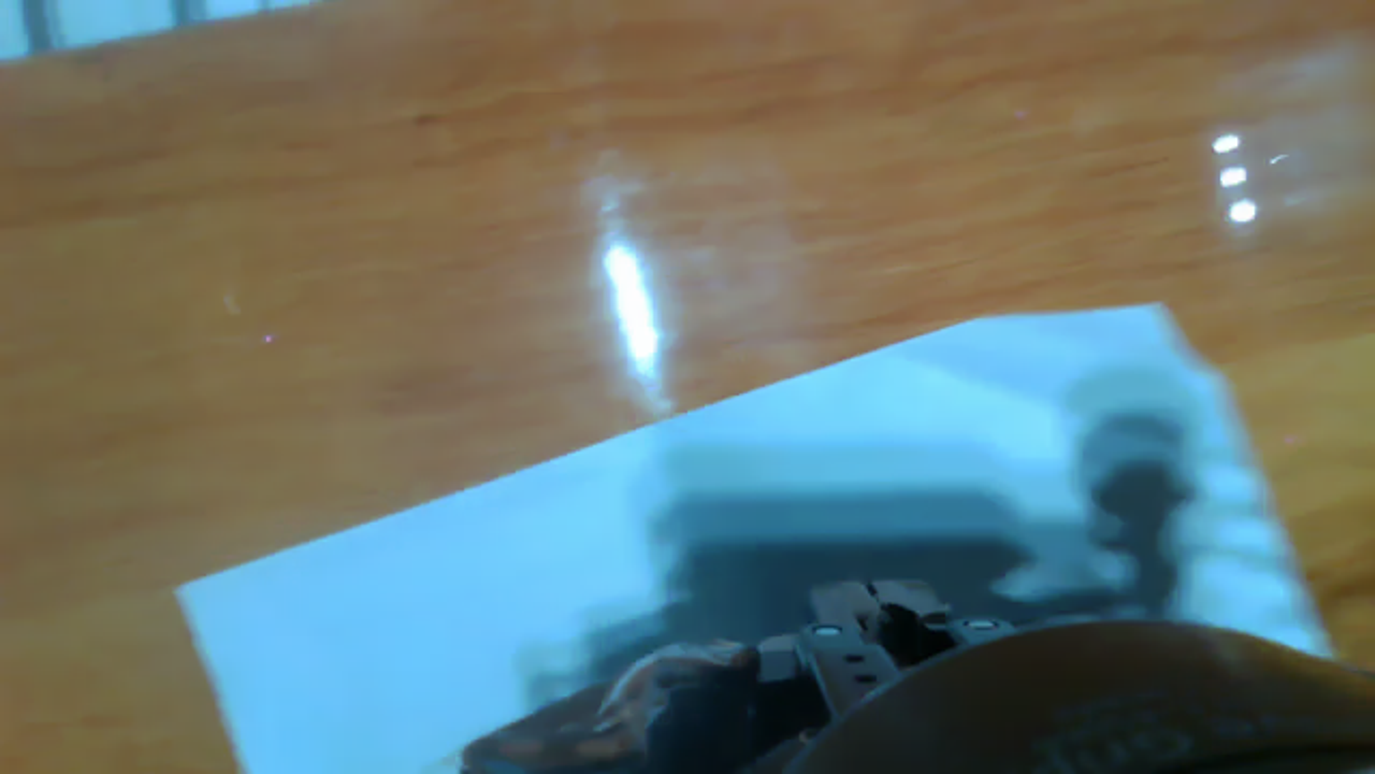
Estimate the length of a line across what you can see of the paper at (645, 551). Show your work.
Actual size: about 26.3 cm
Endpoints: (186, 612), (1257, 472)
Apparent size = sqrt((1257 - 186)^2 + (612 - 472)^2) = 1080 px
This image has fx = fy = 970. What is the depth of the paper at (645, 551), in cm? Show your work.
Depth = focal length * actual size / apparent size = 970 * 26.3 / 1080 = 23.6 cm
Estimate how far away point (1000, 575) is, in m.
0.236
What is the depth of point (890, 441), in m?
0.240
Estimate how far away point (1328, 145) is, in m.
0.247
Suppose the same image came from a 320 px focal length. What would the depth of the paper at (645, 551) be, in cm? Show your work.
Depth = focal length * actual size / apparent size = 320 * 26.3 / 1080 = 7.8 cm
